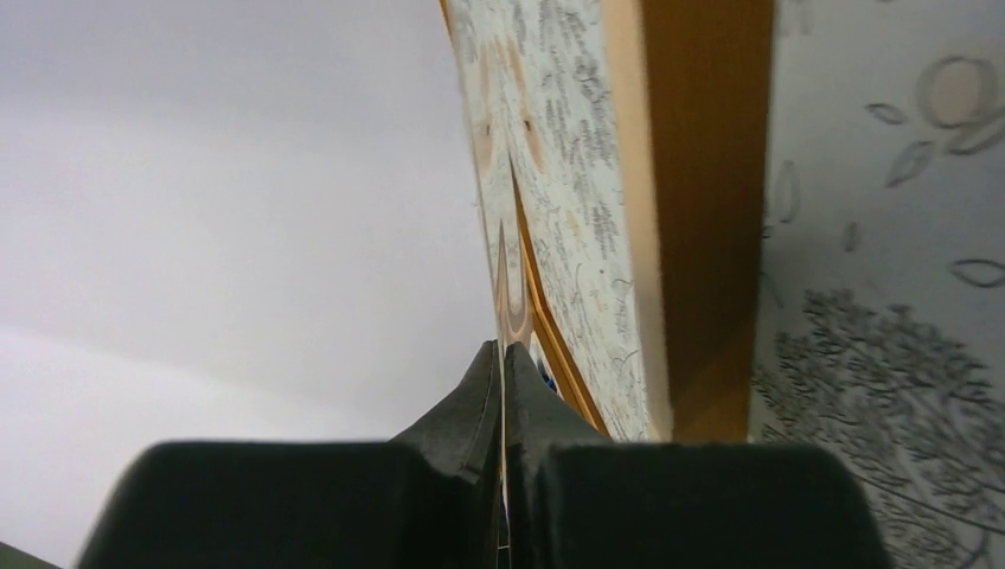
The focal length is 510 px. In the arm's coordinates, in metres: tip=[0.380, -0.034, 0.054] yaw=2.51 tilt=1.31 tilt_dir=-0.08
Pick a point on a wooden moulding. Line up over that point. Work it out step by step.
Wooden moulding: at (689, 48)
Spot straight below the gripper: (672, 298)
Offset right in the image: about -0.029 m (measured in the arm's xy plane; from this camera angle, the point appears right of the landing spot)
Offset up in the image: about 0.084 m
Image right, in the arm's axes = (cos(yaw), sin(yaw)) = (cos(2.51), sin(2.51)) = (-0.807, 0.590)
Image up, in the arm's axes = (-sin(yaw), cos(yaw)) = (-0.590, -0.807)
Move = offset right * image right + offset up * image up = -0.029 * (-0.807, 0.590) + 0.084 * (-0.590, -0.807) = (-0.026, -0.085) m
New position = tip + move = (0.380, -0.034) + (-0.026, -0.085) = (0.354, -0.119) m
Length of the move = sqrt((-0.026)^2 + (-0.085)^2) = 0.089 m
Lined up already (within 0.02 m)? 0.089 >= 0.02, so no
